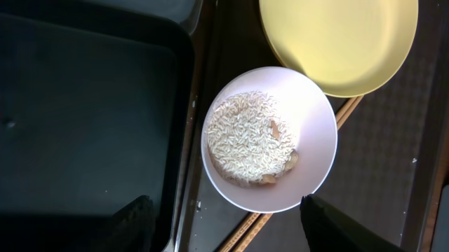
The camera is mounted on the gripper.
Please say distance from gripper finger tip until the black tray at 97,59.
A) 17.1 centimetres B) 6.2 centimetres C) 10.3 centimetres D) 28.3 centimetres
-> A
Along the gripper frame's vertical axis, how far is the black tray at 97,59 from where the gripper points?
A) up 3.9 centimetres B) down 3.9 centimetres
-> A
